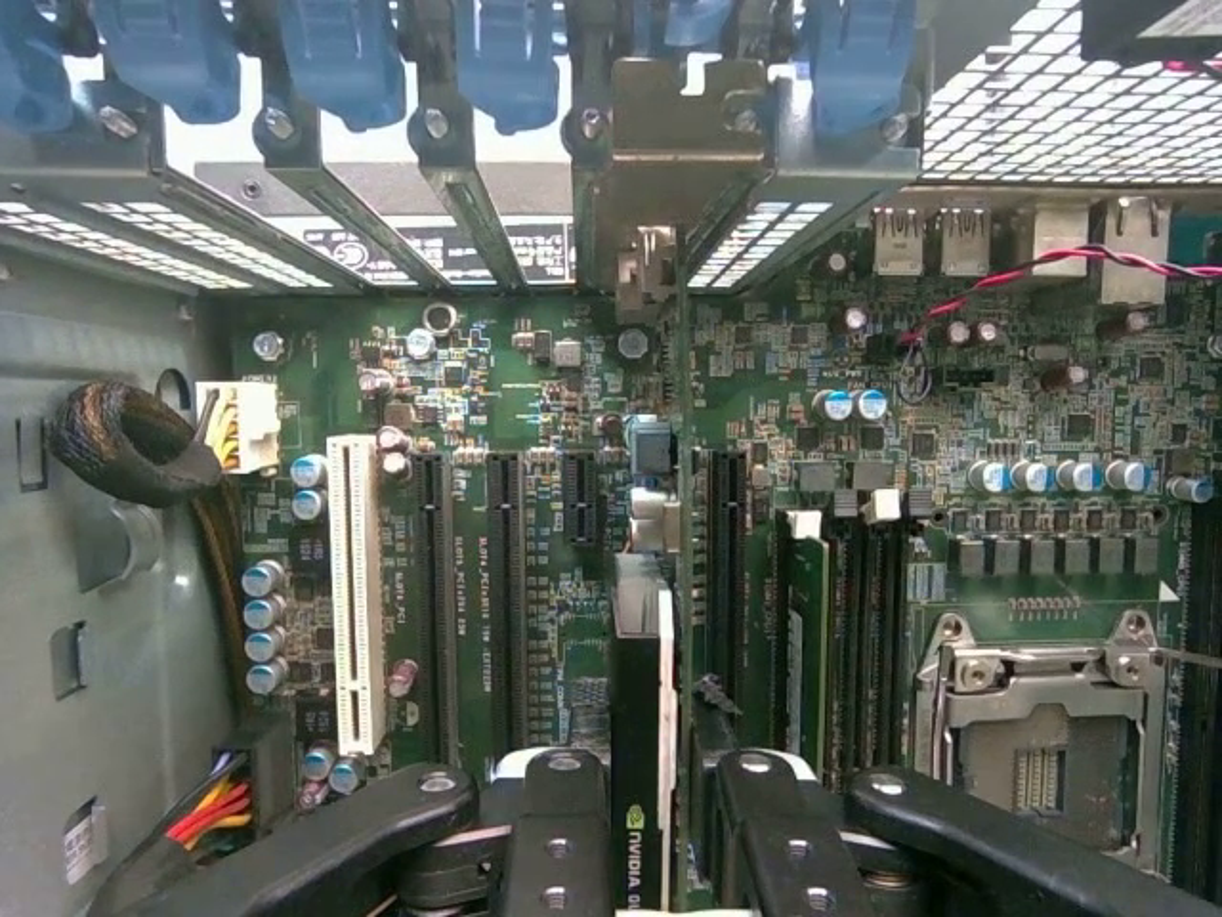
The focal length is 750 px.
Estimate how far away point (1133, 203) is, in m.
0.182
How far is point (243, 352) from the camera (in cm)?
20.6
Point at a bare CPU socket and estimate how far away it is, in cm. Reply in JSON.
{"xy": [1039, 717], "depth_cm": 22.0}
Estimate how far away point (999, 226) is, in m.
0.197
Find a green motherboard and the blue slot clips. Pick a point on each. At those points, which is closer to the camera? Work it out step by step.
Green motherboard: at (478, 383), depth ≈ 20.9 cm
Blue slot clips: at (505, 60), depth ≈ 8.7 cm
Comparison: 8.7 < 20.9
Closer: blue slot clips
